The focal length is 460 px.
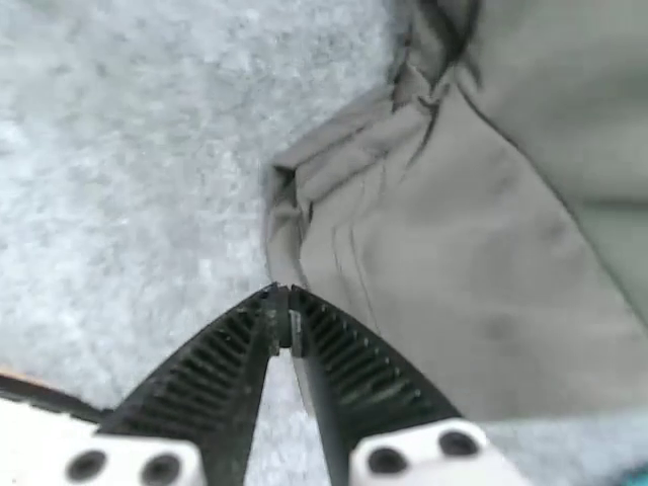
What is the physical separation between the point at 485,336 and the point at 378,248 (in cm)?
4.7

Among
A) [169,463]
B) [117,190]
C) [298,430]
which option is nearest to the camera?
[169,463]

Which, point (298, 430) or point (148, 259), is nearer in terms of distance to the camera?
point (148, 259)

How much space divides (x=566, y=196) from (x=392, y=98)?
5.8 cm

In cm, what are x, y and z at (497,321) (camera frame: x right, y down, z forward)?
(5.8, 2.7, 14.9)

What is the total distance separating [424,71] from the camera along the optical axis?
119 mm

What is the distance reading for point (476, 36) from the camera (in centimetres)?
11.5

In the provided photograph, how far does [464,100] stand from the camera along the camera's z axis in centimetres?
12.3

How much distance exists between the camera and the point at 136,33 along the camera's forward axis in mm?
117

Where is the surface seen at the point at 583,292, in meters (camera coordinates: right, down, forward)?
(0.084, 0.018, 0.146)

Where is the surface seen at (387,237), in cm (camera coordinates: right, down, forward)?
(2.1, 0.0, 14.0)

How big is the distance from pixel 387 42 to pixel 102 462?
0.107m

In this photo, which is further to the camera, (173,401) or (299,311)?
(299,311)

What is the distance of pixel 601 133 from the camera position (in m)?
0.125

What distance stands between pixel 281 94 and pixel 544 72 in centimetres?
6.8

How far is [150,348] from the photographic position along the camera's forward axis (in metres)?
0.168

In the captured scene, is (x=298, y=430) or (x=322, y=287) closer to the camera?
(x=322, y=287)

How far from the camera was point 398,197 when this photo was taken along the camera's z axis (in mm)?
135

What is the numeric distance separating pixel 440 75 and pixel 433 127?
0.013m

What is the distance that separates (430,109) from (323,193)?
0.124 ft

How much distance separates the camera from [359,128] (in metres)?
0.126

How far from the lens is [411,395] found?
0.299 feet

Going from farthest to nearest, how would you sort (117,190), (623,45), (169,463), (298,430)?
(298,430)
(117,190)
(623,45)
(169,463)
